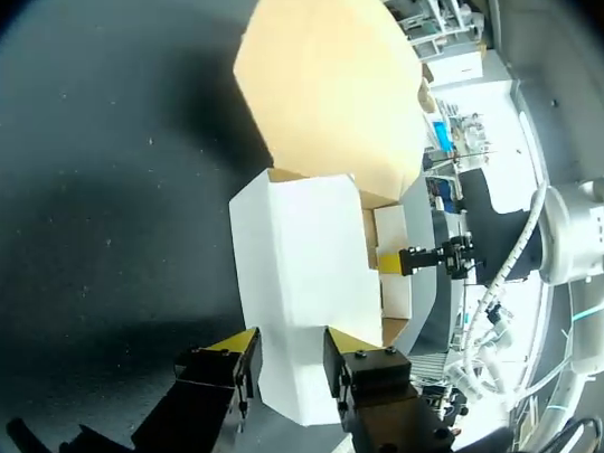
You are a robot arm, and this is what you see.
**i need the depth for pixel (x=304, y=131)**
The camera is 125 mm from pixel (x=304, y=131).

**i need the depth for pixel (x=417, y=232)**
The camera is 470 mm from pixel (x=417, y=232).

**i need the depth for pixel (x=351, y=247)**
The camera is 127 mm from pixel (x=351, y=247).

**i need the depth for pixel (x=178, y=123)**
The camera is 117 mm from pixel (x=178, y=123).

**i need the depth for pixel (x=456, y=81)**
The camera is 2783 mm from pixel (x=456, y=81).

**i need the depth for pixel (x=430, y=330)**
The camera is 1016 mm from pixel (x=430, y=330).

